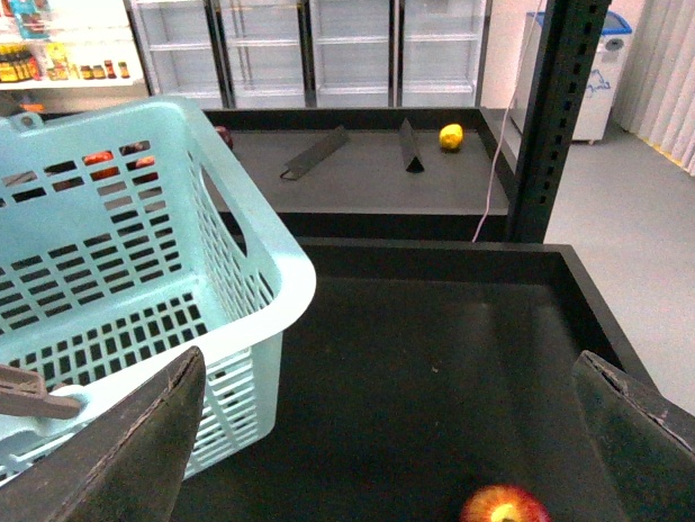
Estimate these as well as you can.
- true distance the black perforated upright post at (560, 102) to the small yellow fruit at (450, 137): 68.9 cm
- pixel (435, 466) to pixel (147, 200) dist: 41.9 cm
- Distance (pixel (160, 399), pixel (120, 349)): 40.7 cm
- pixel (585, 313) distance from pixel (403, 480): 36.2 cm
